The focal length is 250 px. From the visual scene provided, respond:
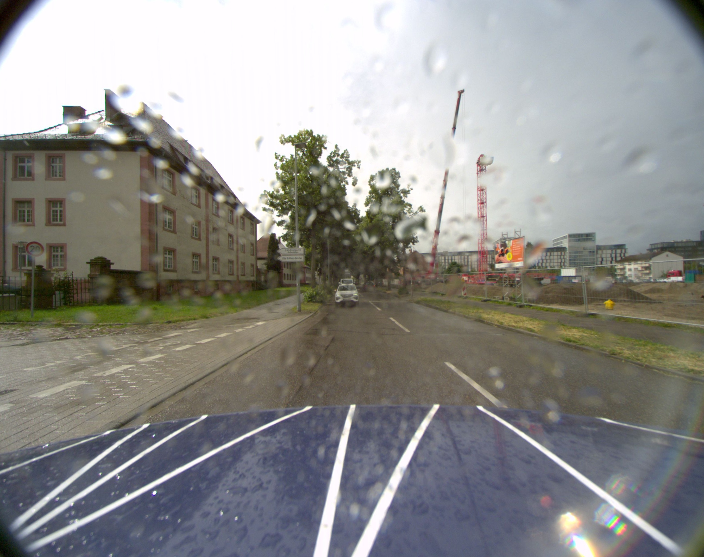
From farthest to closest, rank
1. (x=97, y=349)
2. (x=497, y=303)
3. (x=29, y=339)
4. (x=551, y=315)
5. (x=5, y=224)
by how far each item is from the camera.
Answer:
(x=5, y=224), (x=497, y=303), (x=551, y=315), (x=29, y=339), (x=97, y=349)

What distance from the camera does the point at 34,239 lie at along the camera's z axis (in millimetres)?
18058

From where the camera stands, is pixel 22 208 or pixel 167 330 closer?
pixel 167 330

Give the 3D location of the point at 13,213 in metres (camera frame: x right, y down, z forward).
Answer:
(-24.72, -4.90, 18.01)

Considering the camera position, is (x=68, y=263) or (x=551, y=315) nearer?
(x=551, y=315)

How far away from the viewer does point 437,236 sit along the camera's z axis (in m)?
76.5

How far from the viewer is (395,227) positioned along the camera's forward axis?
105 ft

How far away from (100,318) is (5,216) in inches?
680

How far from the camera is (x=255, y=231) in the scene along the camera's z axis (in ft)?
132

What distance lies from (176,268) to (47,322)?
41.8 ft

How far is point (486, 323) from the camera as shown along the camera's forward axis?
962 centimetres

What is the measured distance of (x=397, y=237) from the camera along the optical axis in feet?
88.5

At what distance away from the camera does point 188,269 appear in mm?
22855

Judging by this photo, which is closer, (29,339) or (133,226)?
(29,339)

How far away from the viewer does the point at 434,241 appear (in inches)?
3028

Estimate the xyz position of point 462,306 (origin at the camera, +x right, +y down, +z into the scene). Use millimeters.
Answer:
(6364, 1461, 14380)

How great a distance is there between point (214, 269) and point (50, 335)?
2076 cm

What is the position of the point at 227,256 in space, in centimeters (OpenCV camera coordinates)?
(-1554, -302, 3048)

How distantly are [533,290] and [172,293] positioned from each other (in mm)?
52363

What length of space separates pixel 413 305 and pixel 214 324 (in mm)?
12295

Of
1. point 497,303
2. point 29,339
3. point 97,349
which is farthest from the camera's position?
point 497,303

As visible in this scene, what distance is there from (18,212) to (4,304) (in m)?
13.3

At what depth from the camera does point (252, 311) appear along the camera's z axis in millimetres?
13730
